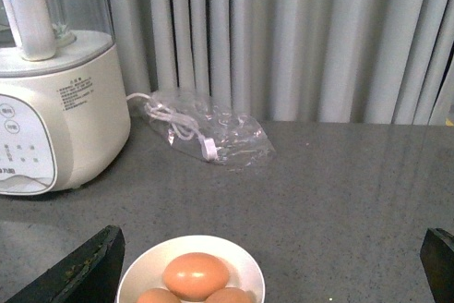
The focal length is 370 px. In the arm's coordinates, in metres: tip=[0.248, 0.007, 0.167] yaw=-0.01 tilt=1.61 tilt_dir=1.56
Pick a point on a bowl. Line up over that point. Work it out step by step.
Bowl: at (142, 275)
Where the gripper would land: below the image
Gap right in the image ~ -0.096 m
Gap up in the image ~ 0.155 m
Image right, in the arm's axes = (cos(yaw), sin(yaw)) = (cos(-0.01), sin(-0.01)) = (1.000, -0.010)
Image up, in the arm's axes = (-sin(yaw), cos(yaw)) = (0.010, 1.000)
Move = gap right * image right + gap up * image up = -0.096 * (1.000, -0.010) + 0.155 * (0.010, 1.000) = (-0.094, 0.156) m
Goal = tip + move = (0.248, 0.007) + (-0.094, 0.156) = (0.154, 0.163) m
Distance to move = sqrt((-0.094)**2 + 0.156**2) = 0.182 m
Already lined up (within 0.02 m)? 0.182 >= 0.02, so no
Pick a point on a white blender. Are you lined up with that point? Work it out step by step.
White blender: at (36, 117)
Where the gripper would land: below the image
Gap right in the image ~ -0.226 m
Gap up in the image ~ 0.285 m
Image right, in the arm's axes = (cos(yaw), sin(yaw)) = (cos(-0.01), sin(-0.01)) = (1.000, -0.010)
Image up, in the arm's axes = (-sin(yaw), cos(yaw)) = (0.010, 1.000)
Move = gap right * image right + gap up * image up = -0.226 * (1.000, -0.010) + 0.285 * (0.010, 1.000) = (-0.223, 0.287) m
Goal = tip + move = (0.248, 0.007) + (-0.223, 0.287) = (0.025, 0.294) m
Distance to move = sqrt((-0.223)**2 + 0.287**2) = 0.363 m
Lined up (within 0.02 m)? 0.363 >= 0.02, so no
